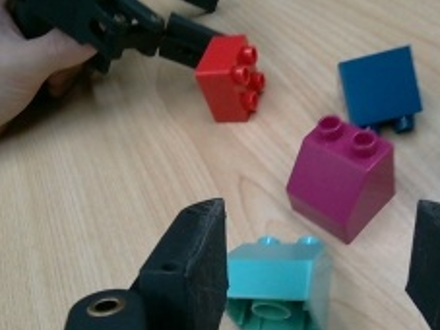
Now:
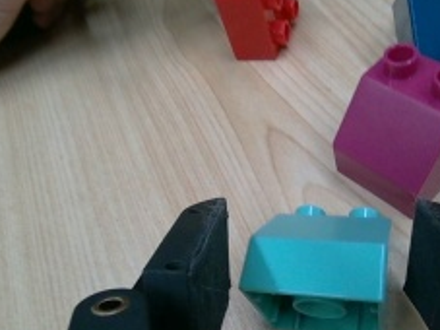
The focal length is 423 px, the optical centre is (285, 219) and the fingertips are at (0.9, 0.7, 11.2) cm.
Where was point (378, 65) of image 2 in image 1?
[315, 130]
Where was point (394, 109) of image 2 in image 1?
[327, 163]
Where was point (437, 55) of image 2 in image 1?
[362, 120]
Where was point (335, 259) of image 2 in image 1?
[287, 273]
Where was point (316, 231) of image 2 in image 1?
[273, 254]
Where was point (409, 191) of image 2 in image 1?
[342, 224]
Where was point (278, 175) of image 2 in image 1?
[246, 214]
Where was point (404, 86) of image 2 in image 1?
[333, 146]
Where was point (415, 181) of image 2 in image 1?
[343, 217]
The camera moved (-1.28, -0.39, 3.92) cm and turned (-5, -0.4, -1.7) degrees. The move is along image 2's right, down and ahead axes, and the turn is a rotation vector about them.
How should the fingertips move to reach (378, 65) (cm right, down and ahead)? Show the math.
Match in image 1: (315, 130)
Lens distortion: small
Corrected for the turn = (315, 130) rotated by (5, 0.4, 1.7) degrees = (322, 92)
Disparity in x = 322 - 378 = -56 px
Pixels from centre = 322 - 285 = 37 px
Depth = (focal length × move right - pixels from centre × move ahead) / disparity = (423 × (-1.28) - 37 × 3.92) / (-56) = (-541.44 - 145.04) / (-56) = -686.48 / (-56) = 12.3 cm
Right of the camera = (x - centre x) × depth / focal length = (378 - 285) × 12.3 / 423 = 2.7 cm
Down from the camera = (y - centre y) × depth / focal length = (65 - 219) × 12.3 / 423 = -4.5 cm
Offset = (right, down, depth) - fingertips = (2.7, -4.5, 12.3) - (0.9, 0.7, 11.2) = (1.8, -5.2, 1.1) cm
Between the fingers? no
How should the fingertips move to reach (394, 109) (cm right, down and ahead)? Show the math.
Match in image 1: (327, 163)
Lens distortion: small
Corrected for the turn = (327, 163) rotated by (5, 0.4, 1.7) degrees = (333, 126)
Disparity in x = 333 - 394 = -61 px
Pixels from centre = 333 - 285 = 48 px
Depth = (focal length × move right - pixels from centre × move ahead) / disparity = (423 × (-1.28) - 48 × 3.92) / (-61) = (-541.44 - 188.16) / (-61) = -729.6 / (-61) = 12.0 cm
Right of the camera = (x - centre x) × depth / focal length = (394 - 285) × 12.0 / 423 = 3.1 cm
Down from the camera = (y - centre y) × depth / focal length = (109 - 219) × 12.0 / 423 = -3.1 cm
Offset = (right, down, depth) - fingertips = (3.1, -3.1, 12.0) - (0.9, 0.7, 11.2) = (2.2, -3.8, 0.8) cm
Between the fingers? no
